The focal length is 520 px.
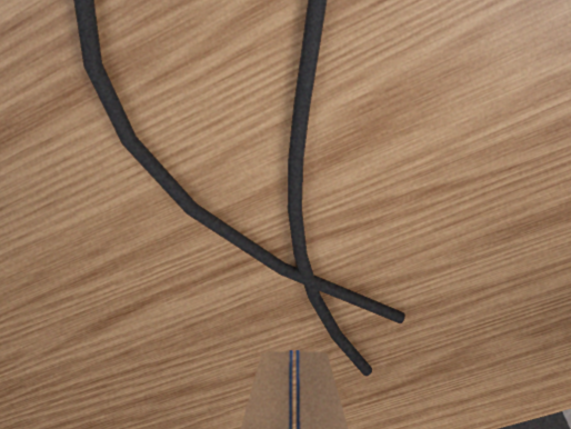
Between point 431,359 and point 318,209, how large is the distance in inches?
5.05

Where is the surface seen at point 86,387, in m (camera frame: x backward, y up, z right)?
(-0.308, -0.100, -0.115)

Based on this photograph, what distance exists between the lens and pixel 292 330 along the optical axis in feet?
0.915

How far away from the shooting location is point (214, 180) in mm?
218

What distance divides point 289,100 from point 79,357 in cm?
19.2

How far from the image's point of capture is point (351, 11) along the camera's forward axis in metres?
0.175

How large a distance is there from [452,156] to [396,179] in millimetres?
25

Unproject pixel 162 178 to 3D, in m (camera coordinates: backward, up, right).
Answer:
(-0.210, 0.015, -0.049)

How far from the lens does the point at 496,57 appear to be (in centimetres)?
18.5

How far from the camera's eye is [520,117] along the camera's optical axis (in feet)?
0.658

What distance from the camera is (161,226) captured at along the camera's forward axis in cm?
23.3

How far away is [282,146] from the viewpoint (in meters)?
0.208

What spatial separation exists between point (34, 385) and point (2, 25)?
0.696 feet

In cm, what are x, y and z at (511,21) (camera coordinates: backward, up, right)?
(-17.7, 6.8, 7.9)

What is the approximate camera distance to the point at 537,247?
9.59 inches

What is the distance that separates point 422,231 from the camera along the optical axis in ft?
0.777
